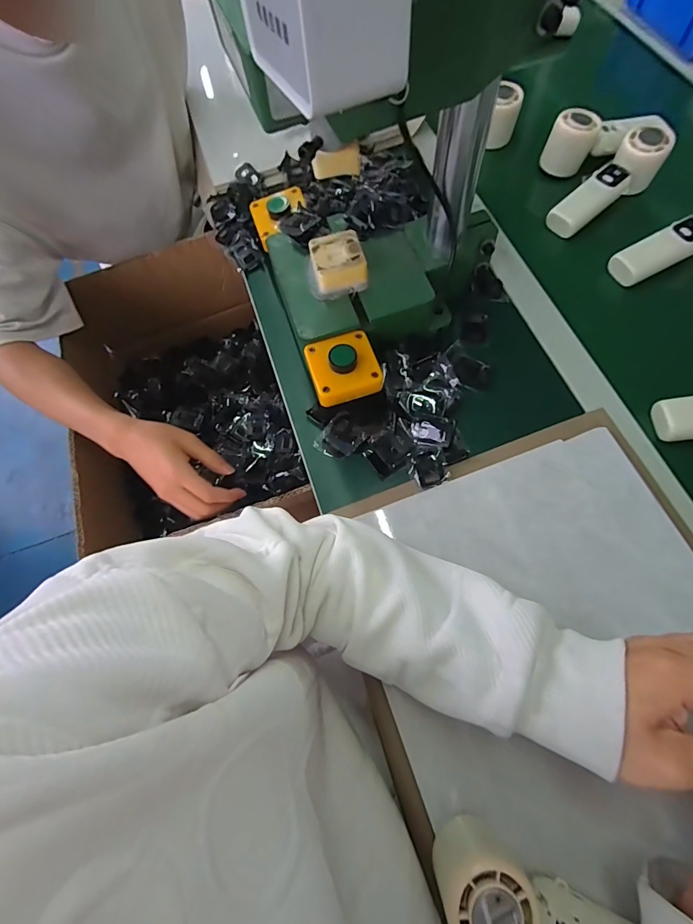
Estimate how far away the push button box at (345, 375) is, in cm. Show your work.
Endpoints: (310, 379), (376, 358)
Real size ≈ 7.3 cm
Size in pixels = √((376 - 310)² + (379 - 358)²) = 69 px
Focal length ≈ 390 px
Depth = focal length × real size / size in pixels = 390 × 7.3 / 69 = 41.3 cm
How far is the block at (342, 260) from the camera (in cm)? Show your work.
Endpoints: (330, 233), (345, 294)
Real size ≈ 6.7 cm
Size in pixels = √((345 - 330)² + (294 - 233)²) = 63 px
Depth = focal length × real size / size in pixels = 390 × 6.7 / 63 = 41.5 cm
